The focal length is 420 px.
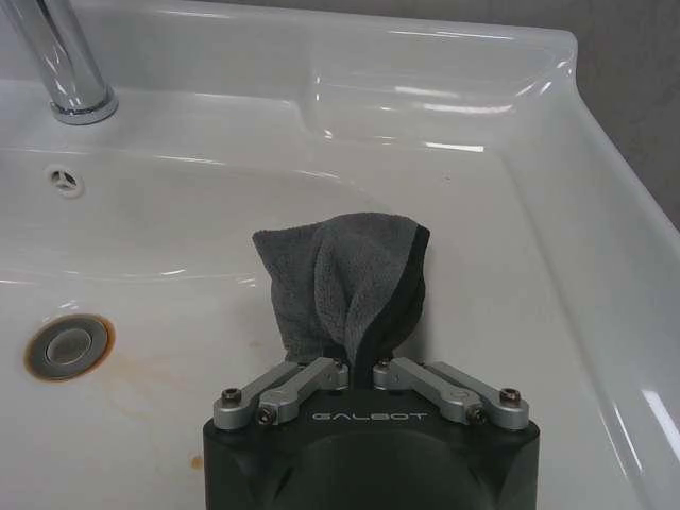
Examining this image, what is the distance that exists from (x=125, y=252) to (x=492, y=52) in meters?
0.351

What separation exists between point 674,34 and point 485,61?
175 mm

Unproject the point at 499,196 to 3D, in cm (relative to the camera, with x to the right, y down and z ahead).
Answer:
(11.9, -4.5, 29.6)

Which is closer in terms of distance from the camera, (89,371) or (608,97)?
(89,371)

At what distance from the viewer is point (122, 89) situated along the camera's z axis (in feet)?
1.164

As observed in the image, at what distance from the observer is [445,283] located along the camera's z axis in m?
0.245

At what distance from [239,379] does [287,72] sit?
0.254 meters

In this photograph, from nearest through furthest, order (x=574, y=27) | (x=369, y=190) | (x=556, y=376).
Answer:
(x=556, y=376) → (x=369, y=190) → (x=574, y=27)

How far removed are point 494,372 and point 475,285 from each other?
5.4 centimetres

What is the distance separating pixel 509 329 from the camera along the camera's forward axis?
22.3 centimetres

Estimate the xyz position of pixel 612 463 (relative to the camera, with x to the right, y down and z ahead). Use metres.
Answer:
(0.121, 0.089, 0.177)

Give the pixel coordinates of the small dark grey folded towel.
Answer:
[346,282]

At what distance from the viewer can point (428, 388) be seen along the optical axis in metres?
0.133

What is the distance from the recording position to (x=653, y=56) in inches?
14.40

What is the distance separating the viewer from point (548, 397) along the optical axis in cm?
19.6

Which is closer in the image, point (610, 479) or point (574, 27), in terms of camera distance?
point (610, 479)

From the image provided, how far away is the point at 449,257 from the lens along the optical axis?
258 millimetres

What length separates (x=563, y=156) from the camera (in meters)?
0.287
